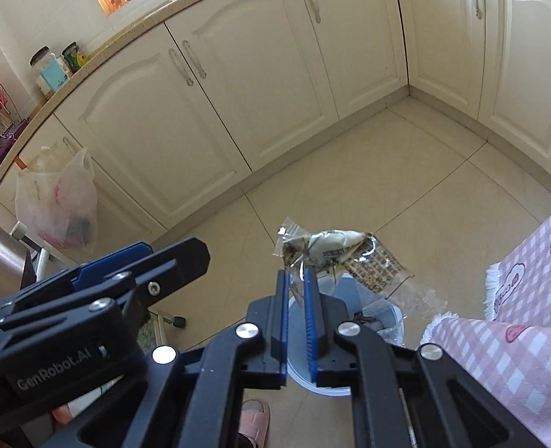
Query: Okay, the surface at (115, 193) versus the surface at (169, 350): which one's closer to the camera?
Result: The nearer one is the surface at (169, 350).
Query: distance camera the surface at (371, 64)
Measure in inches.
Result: I'd estimate 35.3 inches.
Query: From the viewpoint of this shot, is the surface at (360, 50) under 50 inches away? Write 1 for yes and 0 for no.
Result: 1
